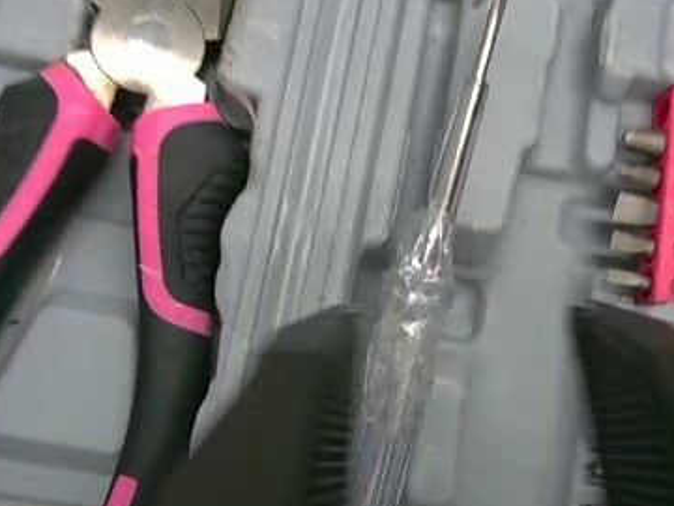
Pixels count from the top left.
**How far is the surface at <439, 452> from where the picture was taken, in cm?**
The depth is 13.9 centimeters.

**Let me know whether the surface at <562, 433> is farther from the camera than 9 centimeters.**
Yes

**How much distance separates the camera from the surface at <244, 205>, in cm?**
Close to 14.5 centimeters.

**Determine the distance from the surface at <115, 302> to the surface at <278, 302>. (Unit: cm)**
About 3.2 centimeters, straight-line.

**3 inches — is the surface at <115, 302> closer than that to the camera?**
No

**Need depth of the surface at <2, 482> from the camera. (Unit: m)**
It's about 0.141 meters away.

